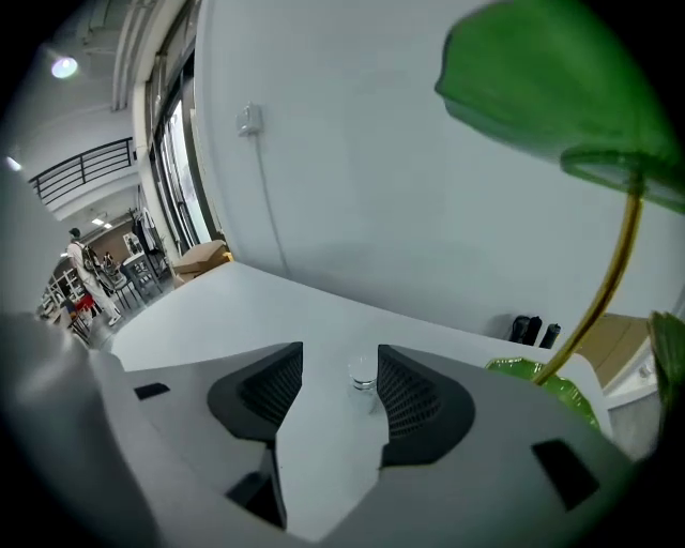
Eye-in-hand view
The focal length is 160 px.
The distance between the lens and the surface at column 244, row 265 is 599 millimeters.
Comparing the surface at column 397, row 332 and the surface at column 343, row 280, the smaller distance from the camera belongs to the surface at column 397, row 332.
The Euclidean distance from the surface at column 343, row 280 to the surface at column 424, row 170 measures 371 millimeters.
